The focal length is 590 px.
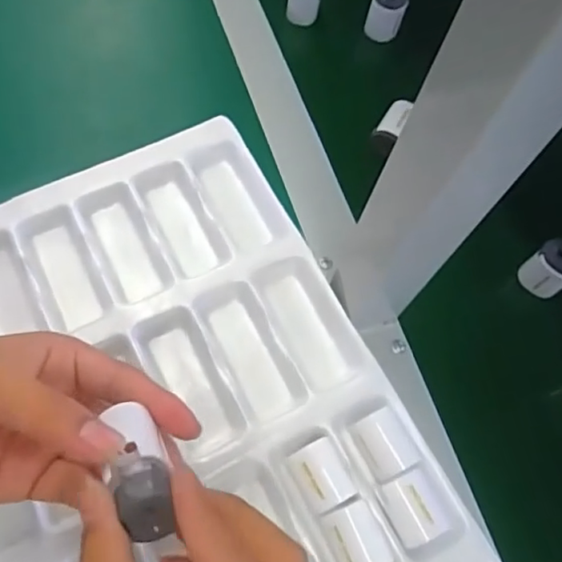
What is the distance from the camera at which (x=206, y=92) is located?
1.743 feet

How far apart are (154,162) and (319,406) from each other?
21.2cm

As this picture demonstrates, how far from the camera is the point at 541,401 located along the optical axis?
1.724 feet

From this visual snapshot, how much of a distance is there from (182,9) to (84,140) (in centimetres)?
15.6

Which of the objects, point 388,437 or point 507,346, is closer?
point 388,437

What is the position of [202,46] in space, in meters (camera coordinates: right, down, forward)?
(-0.073, -0.214, 0.526)

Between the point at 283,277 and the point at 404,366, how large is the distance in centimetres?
10.2

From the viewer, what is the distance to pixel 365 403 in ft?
1.258

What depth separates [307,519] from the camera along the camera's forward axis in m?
0.357

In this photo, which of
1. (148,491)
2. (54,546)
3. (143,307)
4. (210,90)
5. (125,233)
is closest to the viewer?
(148,491)

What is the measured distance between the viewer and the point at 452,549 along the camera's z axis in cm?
35.4

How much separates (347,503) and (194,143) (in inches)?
10.68

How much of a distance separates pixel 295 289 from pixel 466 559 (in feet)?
0.628

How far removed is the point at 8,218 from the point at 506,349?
0.429 m

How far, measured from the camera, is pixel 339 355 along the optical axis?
0.405 m

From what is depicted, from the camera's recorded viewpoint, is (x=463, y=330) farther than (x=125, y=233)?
Yes

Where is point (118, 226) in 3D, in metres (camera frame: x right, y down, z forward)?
(-0.123, -0.041, 0.436)

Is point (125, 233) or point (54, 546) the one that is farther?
point (125, 233)

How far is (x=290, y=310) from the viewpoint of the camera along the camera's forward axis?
1.380ft

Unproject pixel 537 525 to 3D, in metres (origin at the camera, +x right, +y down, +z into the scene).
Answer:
(0.205, 0.196, 0.502)

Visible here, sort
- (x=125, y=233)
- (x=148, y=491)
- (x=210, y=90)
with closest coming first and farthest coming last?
(x=148, y=491) → (x=125, y=233) → (x=210, y=90)

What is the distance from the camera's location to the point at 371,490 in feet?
1.211

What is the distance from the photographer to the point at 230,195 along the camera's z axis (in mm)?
446
